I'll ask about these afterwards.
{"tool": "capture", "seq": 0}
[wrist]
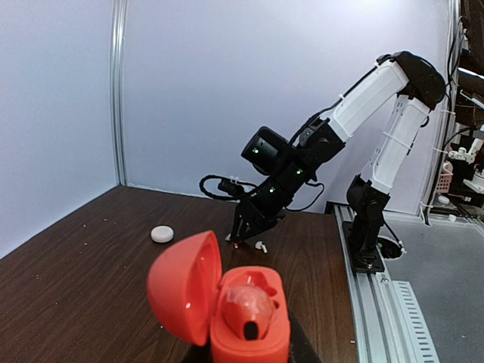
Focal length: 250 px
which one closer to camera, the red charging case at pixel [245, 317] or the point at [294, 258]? the red charging case at pixel [245, 317]
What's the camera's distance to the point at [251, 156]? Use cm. approximately 43.6 centimetres
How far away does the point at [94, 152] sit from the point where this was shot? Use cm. approximately 69.8 centimetres
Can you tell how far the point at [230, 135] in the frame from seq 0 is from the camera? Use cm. approximately 72.6 centimetres
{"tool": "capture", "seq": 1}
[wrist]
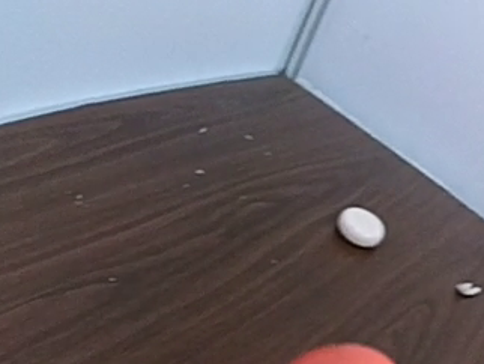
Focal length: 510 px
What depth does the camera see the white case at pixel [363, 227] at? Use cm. approximately 51.0 centimetres
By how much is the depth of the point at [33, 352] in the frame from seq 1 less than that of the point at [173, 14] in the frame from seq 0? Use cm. 31.7 centimetres
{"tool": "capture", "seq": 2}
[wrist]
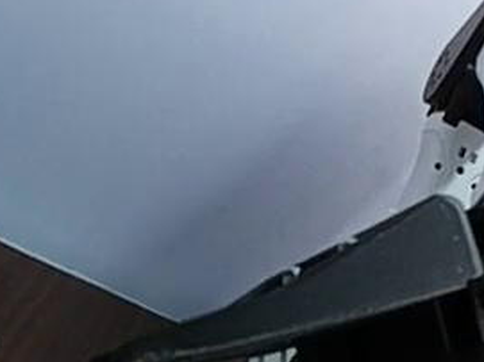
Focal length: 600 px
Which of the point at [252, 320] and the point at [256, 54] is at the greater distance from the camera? the point at [256, 54]
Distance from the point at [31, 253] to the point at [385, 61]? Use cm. approximately 48.0 centimetres
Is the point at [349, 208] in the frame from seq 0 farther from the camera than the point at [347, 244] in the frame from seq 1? yes
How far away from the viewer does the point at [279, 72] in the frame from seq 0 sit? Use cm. approximately 63.7 centimetres
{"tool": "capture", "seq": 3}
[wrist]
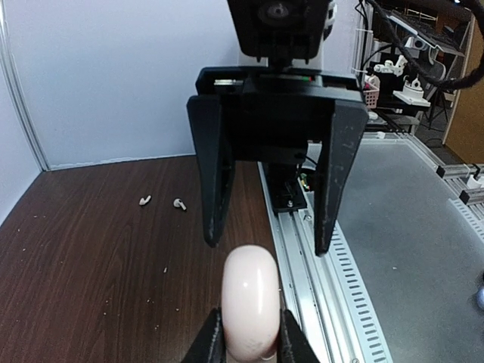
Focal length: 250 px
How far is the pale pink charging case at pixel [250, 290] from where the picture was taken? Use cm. approximately 7.7 centimetres
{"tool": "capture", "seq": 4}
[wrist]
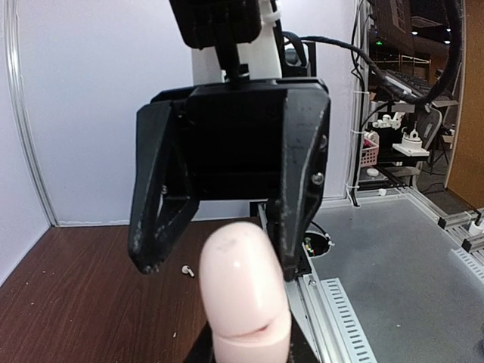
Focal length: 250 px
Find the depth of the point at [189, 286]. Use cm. approximately 47.5 centimetres
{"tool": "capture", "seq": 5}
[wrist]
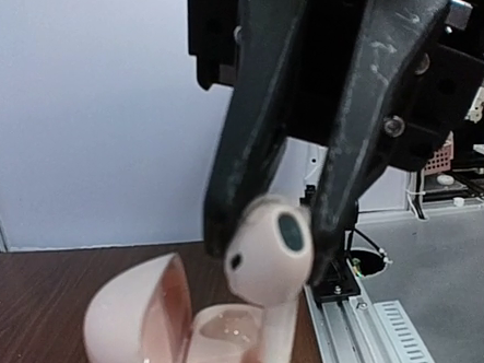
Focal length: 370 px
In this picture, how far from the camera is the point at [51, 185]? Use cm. approximately 77.3 centimetres
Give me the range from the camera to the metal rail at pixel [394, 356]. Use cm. approximately 36.6 centimetres
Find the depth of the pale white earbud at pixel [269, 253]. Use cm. approximately 5.2 centimetres
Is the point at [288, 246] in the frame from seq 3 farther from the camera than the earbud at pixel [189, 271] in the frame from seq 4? no
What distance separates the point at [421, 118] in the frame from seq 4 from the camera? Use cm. approximately 128.2 centimetres
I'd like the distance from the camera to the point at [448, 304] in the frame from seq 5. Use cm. approximately 43.9 centimetres
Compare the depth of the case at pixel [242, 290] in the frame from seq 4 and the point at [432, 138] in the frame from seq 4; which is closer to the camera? the case at pixel [242, 290] in the frame from seq 4
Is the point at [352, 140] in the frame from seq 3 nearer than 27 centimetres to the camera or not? yes
